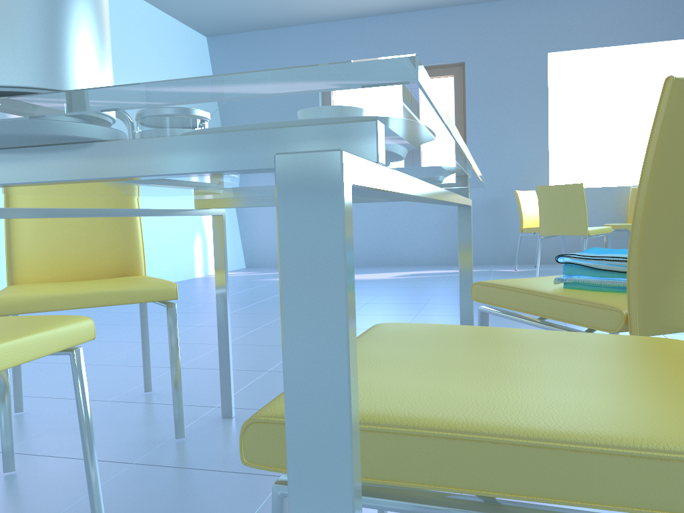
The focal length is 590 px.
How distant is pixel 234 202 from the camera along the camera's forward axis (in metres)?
1.43

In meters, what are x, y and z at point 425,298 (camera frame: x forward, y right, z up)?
(3.68, 0.52, -0.26)

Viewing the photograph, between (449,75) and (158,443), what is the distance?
5152 millimetres

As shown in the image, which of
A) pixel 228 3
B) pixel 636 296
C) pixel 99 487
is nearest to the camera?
pixel 636 296

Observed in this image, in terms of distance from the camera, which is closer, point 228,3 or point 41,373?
point 41,373

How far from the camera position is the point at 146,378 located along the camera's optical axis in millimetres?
1812

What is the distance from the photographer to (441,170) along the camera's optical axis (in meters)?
0.76

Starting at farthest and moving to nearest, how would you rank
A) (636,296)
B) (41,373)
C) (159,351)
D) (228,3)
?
(228,3)
(159,351)
(41,373)
(636,296)

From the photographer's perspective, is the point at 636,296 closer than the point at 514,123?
Yes

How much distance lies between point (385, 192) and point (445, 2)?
580cm

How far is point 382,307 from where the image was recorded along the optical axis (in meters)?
3.36

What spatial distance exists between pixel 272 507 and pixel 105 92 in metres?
0.31

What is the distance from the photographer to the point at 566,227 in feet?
13.9

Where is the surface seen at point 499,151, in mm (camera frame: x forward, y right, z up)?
(5691, 1511, 1004)

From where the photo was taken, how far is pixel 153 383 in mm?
1936

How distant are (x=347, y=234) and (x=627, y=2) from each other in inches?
240

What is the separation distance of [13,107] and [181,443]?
1.24 metres

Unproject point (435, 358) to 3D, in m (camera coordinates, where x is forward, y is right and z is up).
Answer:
(0.60, 0.10, -0.10)

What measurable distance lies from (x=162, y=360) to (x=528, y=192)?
3940 millimetres

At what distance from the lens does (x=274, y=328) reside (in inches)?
111

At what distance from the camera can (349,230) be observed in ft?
0.88

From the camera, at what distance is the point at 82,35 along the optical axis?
1.28ft

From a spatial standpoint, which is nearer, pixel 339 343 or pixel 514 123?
pixel 339 343
